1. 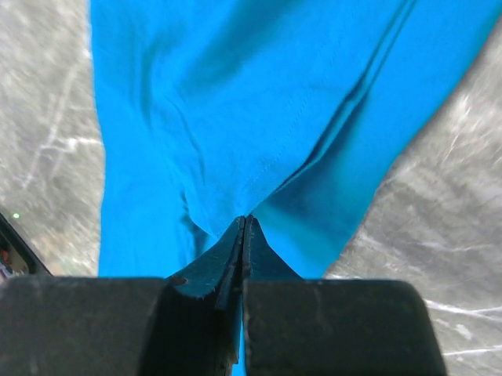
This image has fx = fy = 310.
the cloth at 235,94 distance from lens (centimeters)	17
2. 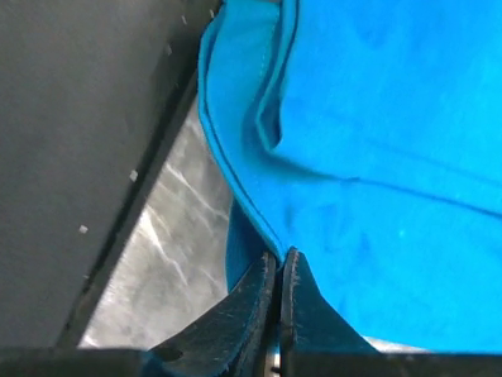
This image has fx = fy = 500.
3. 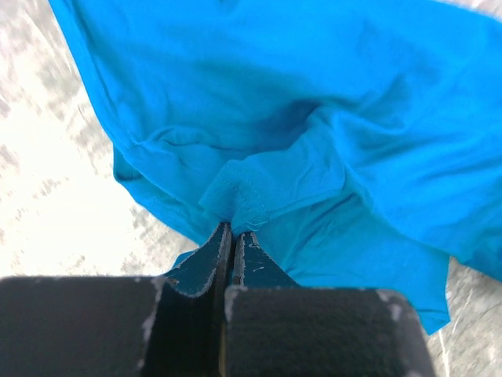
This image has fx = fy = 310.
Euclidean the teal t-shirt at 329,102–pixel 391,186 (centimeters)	8
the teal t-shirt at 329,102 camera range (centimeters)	22
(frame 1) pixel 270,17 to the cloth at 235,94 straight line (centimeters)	4
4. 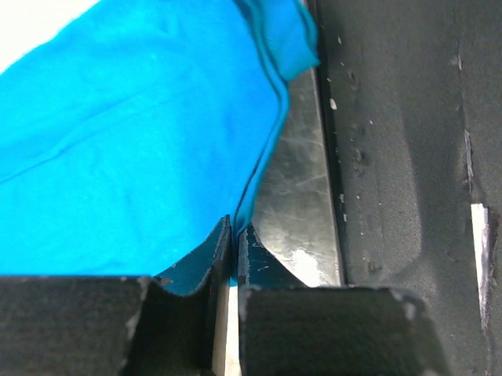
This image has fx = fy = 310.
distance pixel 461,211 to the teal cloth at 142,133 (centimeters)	19
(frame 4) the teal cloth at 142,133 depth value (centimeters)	21
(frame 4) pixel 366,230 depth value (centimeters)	17
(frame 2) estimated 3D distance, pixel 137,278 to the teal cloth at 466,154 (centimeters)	15
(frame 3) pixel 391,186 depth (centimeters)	23
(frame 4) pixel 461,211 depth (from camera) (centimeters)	15
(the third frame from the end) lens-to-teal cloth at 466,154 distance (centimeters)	20
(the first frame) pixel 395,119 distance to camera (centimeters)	13
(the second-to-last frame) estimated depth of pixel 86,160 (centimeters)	21
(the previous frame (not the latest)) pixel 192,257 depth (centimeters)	9
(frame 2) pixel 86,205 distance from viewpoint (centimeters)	19
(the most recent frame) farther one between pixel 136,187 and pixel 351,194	pixel 136,187
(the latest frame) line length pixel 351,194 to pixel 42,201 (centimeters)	25
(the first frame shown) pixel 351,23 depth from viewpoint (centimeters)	13
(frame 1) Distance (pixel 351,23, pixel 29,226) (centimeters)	49
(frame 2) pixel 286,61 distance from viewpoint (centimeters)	19
